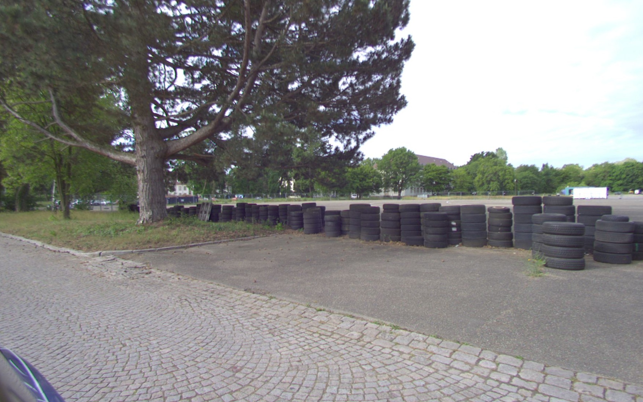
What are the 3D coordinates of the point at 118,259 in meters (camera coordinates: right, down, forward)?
(-4.99, 1.41, 9.07)

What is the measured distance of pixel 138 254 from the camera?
1002 cm

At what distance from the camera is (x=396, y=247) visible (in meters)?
10.2

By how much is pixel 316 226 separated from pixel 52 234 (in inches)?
401

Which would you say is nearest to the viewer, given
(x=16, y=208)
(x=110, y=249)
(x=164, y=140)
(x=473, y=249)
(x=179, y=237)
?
(x=473, y=249)

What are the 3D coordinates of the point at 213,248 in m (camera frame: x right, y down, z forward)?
(-3.17, 1.37, 10.79)

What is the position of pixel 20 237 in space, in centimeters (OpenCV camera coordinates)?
(-1286, 151, 1575)

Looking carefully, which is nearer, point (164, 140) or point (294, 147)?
point (294, 147)

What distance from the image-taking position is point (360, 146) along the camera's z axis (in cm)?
1727

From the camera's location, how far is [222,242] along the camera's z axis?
11.9 metres

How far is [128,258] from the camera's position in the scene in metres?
9.21

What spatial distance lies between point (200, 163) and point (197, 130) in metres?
2.01

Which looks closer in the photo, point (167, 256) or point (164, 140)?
point (167, 256)

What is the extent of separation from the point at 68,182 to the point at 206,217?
27.4 ft

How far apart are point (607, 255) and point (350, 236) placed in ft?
23.3

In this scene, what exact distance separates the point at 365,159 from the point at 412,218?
5.58 meters

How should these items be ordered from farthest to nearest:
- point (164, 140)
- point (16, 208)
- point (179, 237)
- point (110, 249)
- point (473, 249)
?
point (16, 208) > point (164, 140) > point (179, 237) > point (110, 249) > point (473, 249)

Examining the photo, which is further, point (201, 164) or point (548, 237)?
point (201, 164)

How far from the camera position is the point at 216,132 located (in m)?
13.7

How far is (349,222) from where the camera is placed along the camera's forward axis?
13.0 m

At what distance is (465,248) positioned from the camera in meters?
9.52

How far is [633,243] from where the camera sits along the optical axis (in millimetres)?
7036

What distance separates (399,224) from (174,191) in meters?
14.1
